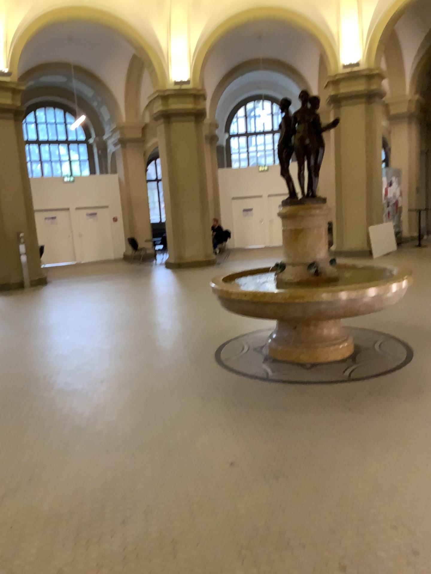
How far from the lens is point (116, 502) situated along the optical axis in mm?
2529

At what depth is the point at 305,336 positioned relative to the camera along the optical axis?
4617 mm

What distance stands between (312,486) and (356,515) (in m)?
0.31

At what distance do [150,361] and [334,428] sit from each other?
2292 millimetres

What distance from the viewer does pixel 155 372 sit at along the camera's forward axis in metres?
4.59

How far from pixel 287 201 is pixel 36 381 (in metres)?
2.96

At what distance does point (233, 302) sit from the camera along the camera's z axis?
430 cm

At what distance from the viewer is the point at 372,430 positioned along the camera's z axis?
3.12 m

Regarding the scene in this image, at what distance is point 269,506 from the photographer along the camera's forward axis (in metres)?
2.41

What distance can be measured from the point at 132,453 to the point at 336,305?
198cm

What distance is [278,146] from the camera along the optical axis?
4.74 m

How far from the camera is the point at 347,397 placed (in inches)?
146

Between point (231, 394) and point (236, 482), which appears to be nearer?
point (236, 482)

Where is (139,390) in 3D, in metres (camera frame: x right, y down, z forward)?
(-0.67, 0.91, 4.14)

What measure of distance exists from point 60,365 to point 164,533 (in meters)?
2.98

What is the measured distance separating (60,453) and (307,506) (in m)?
1.64

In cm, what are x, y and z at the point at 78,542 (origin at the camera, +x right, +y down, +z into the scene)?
(-65, 121, 223)

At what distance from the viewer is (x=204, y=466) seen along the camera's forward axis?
283 cm

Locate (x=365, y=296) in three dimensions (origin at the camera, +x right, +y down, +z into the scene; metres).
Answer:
(1.24, 0.09, 3.93)
